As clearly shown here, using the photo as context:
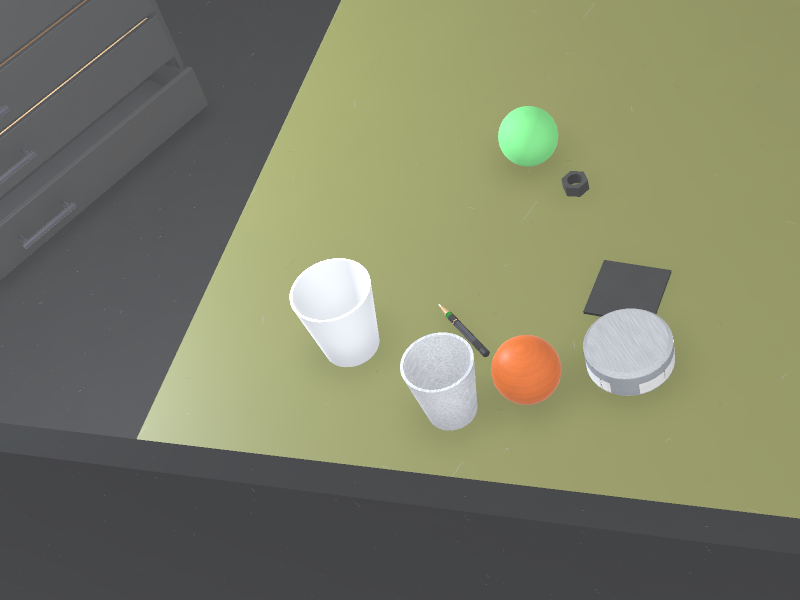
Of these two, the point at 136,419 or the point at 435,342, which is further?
the point at 136,419

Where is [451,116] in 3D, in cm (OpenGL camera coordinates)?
(6.1, 21.8, -156.9)

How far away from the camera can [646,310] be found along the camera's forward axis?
1.310 meters

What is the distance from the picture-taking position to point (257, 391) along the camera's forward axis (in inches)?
53.55

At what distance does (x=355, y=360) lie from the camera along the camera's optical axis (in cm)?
134.4

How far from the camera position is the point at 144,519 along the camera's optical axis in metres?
0.818

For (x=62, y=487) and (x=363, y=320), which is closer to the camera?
(x=62, y=487)

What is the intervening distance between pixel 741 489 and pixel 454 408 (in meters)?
0.269

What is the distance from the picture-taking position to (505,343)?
1.251 meters

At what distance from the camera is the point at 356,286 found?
1346 mm

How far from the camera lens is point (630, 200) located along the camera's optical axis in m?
1.416

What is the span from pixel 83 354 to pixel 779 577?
6.036 feet

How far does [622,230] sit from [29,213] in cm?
144.0

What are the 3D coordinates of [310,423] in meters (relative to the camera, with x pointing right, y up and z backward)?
(-0.089, -0.123, -1.317)

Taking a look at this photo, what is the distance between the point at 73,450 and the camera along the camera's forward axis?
787 millimetres

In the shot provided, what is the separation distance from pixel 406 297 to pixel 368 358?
0.087 meters

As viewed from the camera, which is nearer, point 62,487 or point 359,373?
point 62,487
